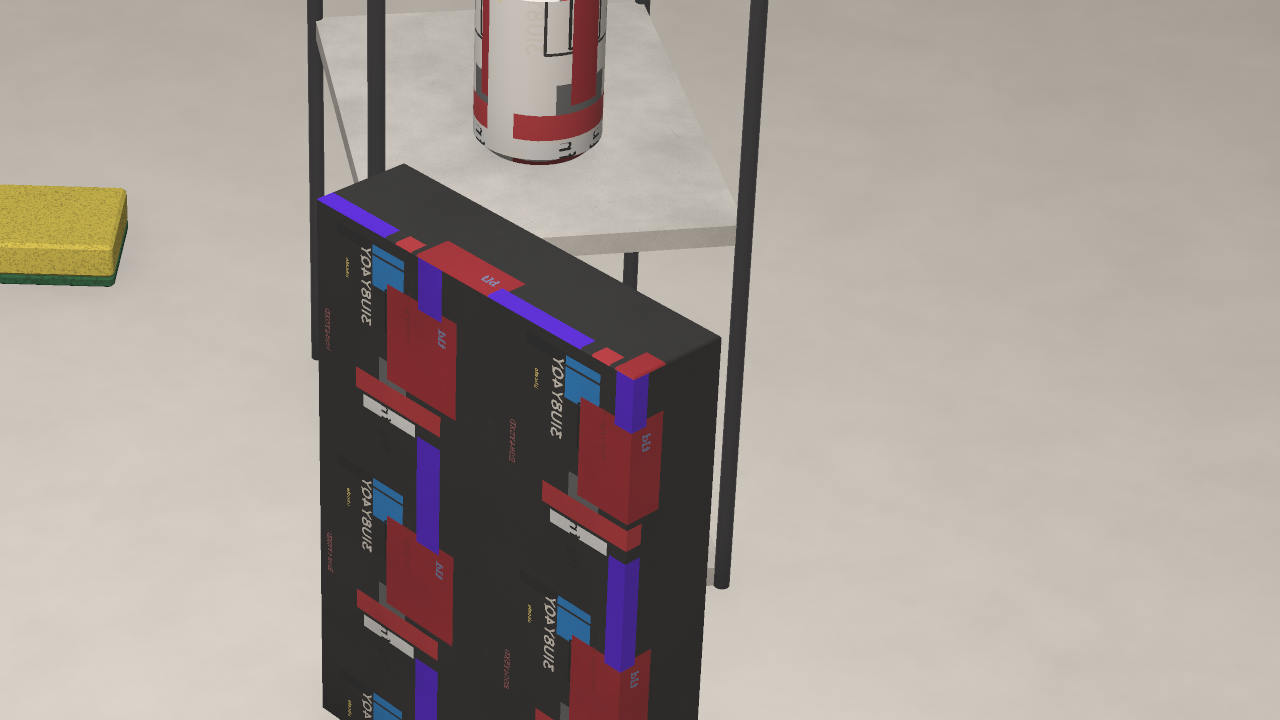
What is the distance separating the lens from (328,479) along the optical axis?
1.527 metres

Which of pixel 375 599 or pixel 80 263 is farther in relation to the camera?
pixel 80 263

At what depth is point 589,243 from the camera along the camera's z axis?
1.580 m

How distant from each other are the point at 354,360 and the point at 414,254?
81 mm

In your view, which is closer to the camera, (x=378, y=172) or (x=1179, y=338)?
(x=378, y=172)

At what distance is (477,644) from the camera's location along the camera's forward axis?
58.54 inches

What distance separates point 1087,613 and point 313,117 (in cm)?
48.4

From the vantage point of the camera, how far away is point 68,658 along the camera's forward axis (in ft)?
5.337

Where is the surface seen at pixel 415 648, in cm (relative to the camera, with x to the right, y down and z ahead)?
(-10.2, 13.1, 152.4)

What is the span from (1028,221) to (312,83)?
1.602 feet

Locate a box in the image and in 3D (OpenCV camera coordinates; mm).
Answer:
(503, 471), at (-58, 47, 1427)

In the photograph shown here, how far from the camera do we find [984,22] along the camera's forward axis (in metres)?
2.272

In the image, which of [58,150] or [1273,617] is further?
[58,150]

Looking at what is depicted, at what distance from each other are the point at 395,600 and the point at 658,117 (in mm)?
305

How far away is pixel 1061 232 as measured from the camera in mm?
2028

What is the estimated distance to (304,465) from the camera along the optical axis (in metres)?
1.778

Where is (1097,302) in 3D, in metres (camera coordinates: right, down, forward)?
(0.267, -0.034, 1.958)

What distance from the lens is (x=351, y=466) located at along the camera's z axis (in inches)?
59.44
